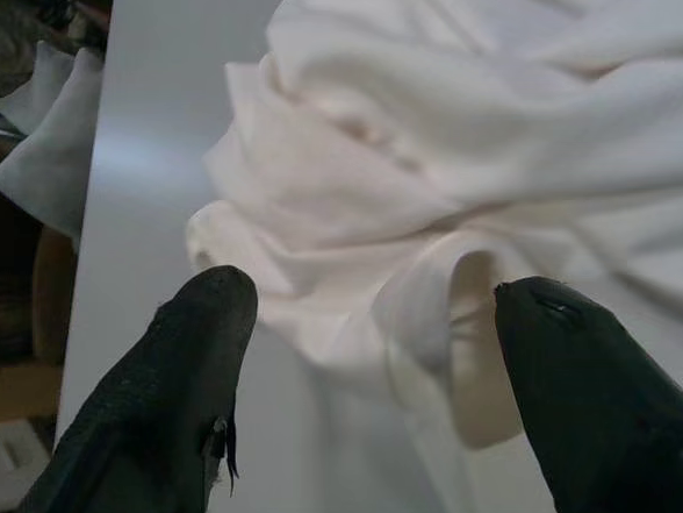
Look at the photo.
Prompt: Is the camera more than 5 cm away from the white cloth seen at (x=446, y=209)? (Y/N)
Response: Y

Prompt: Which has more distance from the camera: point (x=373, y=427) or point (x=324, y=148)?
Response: point (x=373, y=427)

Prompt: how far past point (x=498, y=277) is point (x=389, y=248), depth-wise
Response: 2.1 cm

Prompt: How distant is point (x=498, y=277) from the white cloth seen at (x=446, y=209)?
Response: 2.2 cm

